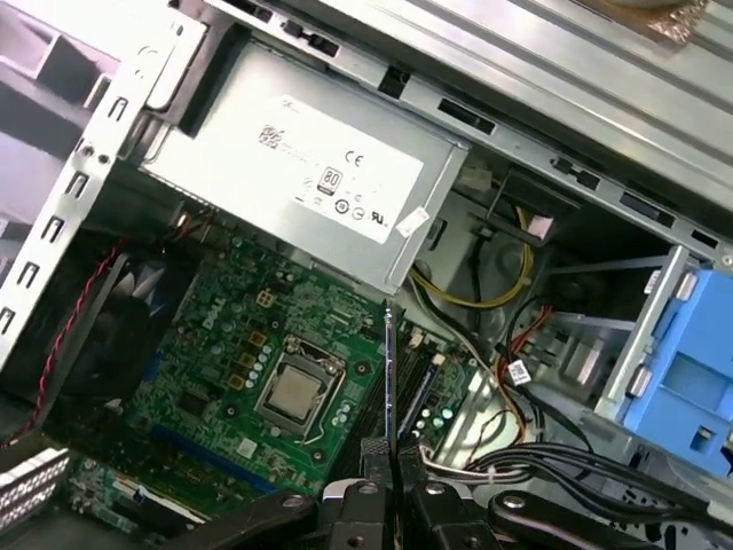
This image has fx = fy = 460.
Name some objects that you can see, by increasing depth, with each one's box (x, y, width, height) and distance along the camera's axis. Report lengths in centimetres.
1. black cooling fan: [0, 234, 198, 169]; 24.0 cm
2. black cable bundle: [467, 443, 266, 93]; 28.4 cm
3. yellow cable: [411, 207, 123, 102]; 31.6 cm
4. green motherboard: [47, 228, 428, 290]; 34.7 cm

